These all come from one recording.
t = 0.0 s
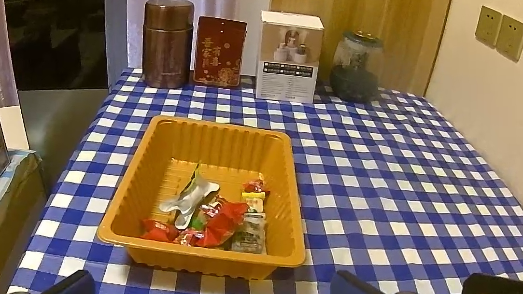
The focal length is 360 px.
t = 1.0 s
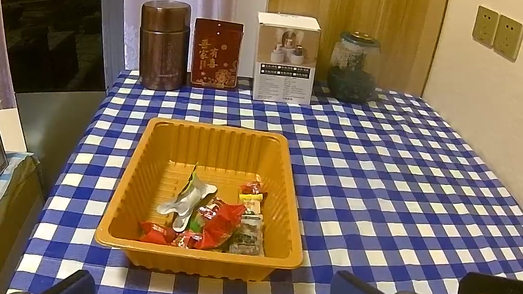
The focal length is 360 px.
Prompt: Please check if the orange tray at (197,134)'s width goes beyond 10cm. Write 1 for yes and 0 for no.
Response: 1

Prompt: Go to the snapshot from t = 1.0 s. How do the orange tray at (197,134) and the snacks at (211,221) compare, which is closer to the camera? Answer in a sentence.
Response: The snacks are nearer the lens.

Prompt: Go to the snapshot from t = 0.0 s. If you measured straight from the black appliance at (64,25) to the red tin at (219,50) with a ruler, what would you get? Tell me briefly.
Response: Roughly 46.4cm in a straight line.

